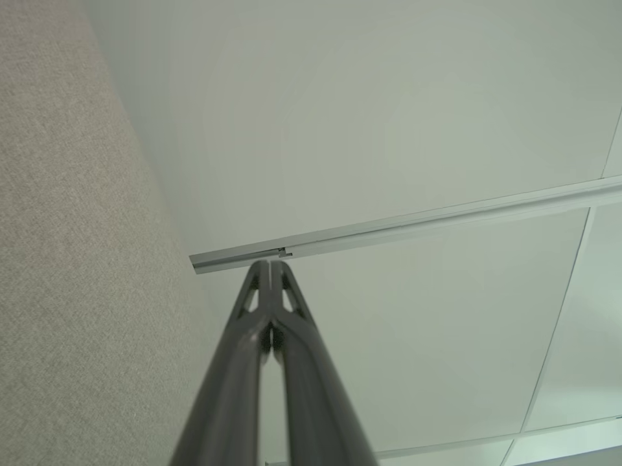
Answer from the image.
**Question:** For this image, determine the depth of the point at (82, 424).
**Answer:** Approximately 17.9cm.

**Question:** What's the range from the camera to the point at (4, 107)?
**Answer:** Approximately 15.7cm.

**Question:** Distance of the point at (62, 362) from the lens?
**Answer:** Approximately 17.2cm.

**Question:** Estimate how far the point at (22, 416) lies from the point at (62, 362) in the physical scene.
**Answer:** Approximately 3.4cm.

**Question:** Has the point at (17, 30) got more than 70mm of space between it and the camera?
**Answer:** Yes.

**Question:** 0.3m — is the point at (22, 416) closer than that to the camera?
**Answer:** Yes.

